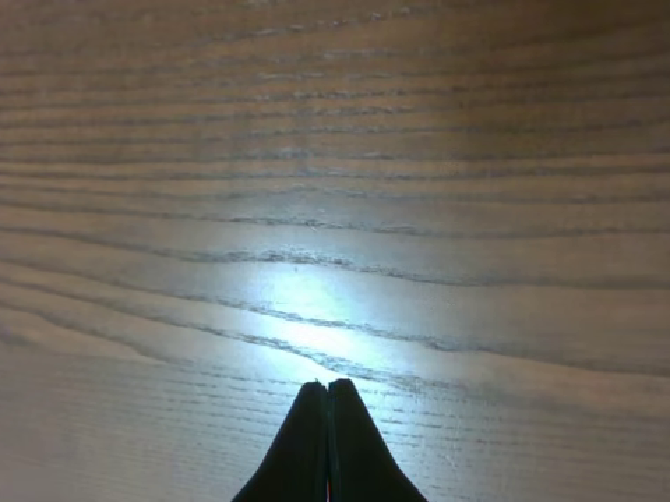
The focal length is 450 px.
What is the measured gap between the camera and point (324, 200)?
153mm

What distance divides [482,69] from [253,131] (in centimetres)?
7.3

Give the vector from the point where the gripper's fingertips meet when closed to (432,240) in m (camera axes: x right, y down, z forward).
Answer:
(0.035, -0.038, 0.053)

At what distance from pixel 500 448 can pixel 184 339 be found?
132 mm

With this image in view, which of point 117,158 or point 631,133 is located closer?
point 631,133

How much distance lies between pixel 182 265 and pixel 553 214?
5.24 inches

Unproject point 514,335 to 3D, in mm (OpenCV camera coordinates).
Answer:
(60, 28, 153)

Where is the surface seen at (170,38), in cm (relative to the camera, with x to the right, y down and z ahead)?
(-5.4, -7.0, 14.6)

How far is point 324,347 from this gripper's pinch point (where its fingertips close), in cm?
7.9

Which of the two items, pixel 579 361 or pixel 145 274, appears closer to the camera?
pixel 579 361

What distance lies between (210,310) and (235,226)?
1.55 inches

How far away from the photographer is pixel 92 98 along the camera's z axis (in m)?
0.161

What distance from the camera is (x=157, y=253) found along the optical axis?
0.585ft

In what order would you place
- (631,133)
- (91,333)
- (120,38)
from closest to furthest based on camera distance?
(631,133) → (120,38) → (91,333)

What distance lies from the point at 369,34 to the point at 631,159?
0.266 ft

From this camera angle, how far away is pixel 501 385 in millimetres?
161

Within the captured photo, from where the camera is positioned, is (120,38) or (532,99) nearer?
(532,99)

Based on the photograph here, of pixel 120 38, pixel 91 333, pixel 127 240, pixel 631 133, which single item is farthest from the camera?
pixel 91 333

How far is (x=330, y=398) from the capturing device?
3.29 inches

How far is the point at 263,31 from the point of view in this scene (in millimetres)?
138

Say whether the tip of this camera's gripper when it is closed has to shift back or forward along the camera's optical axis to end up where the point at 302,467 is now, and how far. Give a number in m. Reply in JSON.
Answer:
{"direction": "back", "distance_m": 0.034}

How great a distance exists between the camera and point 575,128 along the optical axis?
0.127 m

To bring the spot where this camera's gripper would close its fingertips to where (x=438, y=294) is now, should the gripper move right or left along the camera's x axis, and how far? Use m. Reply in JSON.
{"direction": "right", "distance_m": 0.038}

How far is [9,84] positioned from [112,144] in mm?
48

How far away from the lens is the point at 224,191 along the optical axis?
16.1 centimetres

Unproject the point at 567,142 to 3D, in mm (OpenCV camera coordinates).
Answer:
(65, -30, 129)

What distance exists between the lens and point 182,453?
21.8cm
